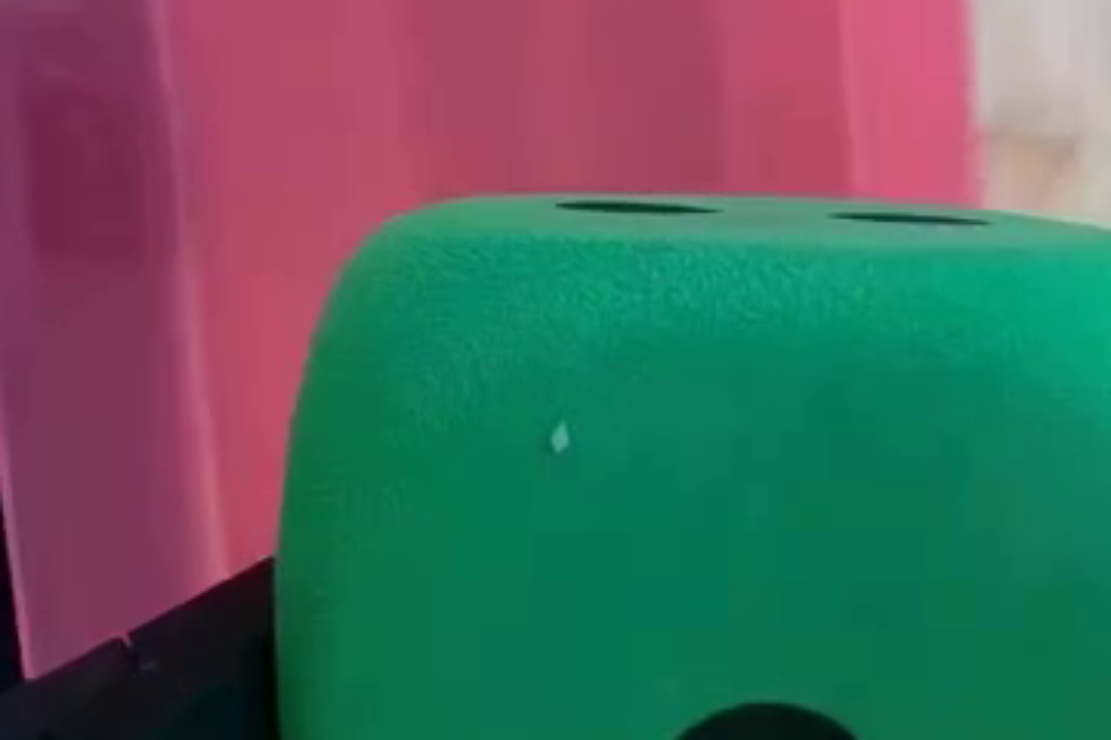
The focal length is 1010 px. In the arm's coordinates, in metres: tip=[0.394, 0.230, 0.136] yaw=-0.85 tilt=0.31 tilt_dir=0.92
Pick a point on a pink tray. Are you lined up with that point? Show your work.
Pink tray: pixel (297, 35)
Spot straight below the gripper: (771, 561)
Gap right in the picture ~ -0.111 m
Gap up in the picture ~ 0.096 m
Picture right, in the arm's axes = (cos(yaw), sin(yaw)) = (cos(-0.85), sin(-0.85)) = (0.660, -0.751)
Picture up, in the arm's axes = (-sin(yaw), cos(yaw)) = (0.751, 0.660)
Move = gap right * picture right + gap up * picture up = -0.111 * (0.660, -0.751) + 0.096 * (0.751, 0.660) = (-0.001, 0.147) m
Target = tip + move = (0.394, 0.230) + (-0.001, 0.147) = (0.393, 0.377) m
Distance to move = sqrt((-0.001)**2 + 0.147**2) = 0.147 m
Lined up (within 0.02 m)? 0.147 >= 0.02, so no
